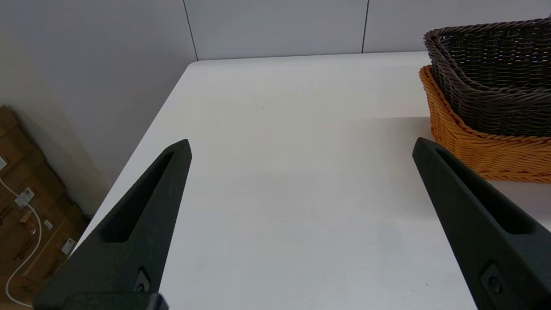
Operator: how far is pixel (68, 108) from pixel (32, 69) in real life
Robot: The 3D distance between pixel (32, 69) and pixel (68, 108) comes to 109 mm.
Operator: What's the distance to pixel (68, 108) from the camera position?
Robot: Along the camera's viewing axis, pixel (68, 108) is 775 mm out.
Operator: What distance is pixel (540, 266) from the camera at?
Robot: The z-distance from the camera to pixel (540, 266) is 63 mm.
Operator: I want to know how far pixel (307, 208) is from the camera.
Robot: The distance between the camera and pixel (307, 208) comes out to 353 mm.
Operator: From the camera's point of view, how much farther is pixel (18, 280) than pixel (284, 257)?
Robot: In this image, pixel (18, 280) is behind pixel (284, 257) by roughly 531 mm.
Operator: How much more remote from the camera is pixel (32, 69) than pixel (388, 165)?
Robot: The offset in depth of pixel (32, 69) relative to pixel (388, 165) is 302 mm.
